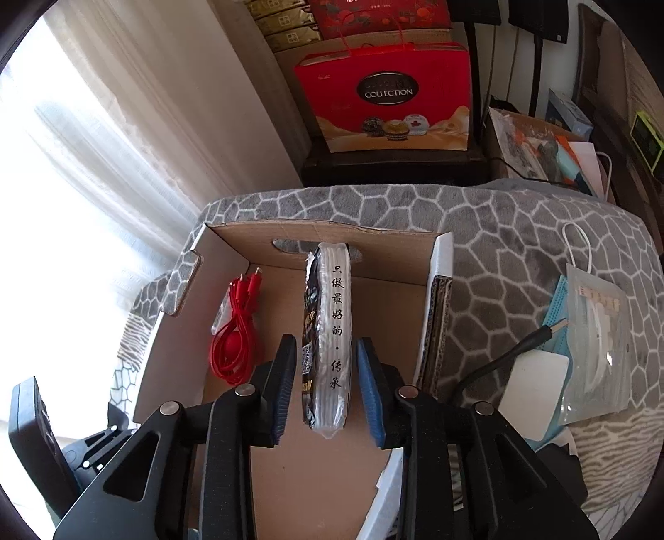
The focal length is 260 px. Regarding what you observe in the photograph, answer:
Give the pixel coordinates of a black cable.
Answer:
(535, 339)

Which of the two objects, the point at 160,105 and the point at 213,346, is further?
the point at 160,105

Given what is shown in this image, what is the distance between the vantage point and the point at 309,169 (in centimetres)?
56.1

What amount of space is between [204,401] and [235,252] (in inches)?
5.23

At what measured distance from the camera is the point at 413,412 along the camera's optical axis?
0.222 feet

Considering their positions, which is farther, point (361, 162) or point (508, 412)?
point (361, 162)

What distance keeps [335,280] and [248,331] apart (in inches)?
3.13

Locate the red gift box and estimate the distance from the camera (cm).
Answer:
[390, 100], 39.4 cm

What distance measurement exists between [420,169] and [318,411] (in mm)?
517

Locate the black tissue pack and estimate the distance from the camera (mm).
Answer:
(328,332), 121 mm

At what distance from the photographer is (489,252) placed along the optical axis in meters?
0.167

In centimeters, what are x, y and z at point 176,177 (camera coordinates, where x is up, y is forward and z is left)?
(12.6, 27.0, 19.3)

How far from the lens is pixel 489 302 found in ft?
0.499

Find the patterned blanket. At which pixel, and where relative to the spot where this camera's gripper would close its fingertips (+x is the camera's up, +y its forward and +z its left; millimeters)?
(498, 233), offset (71, 40, -138)

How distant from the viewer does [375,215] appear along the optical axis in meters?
0.212

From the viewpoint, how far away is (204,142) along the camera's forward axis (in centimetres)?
32.0

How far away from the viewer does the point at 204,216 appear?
0.296m

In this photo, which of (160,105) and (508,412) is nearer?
(508,412)

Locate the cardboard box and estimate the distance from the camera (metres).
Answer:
(324, 235), 0.155 metres

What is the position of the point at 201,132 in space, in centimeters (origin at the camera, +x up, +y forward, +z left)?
(21.6, 30.7, 18.7)

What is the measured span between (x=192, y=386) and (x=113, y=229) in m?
0.318

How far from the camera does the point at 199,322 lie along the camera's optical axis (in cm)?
18.5
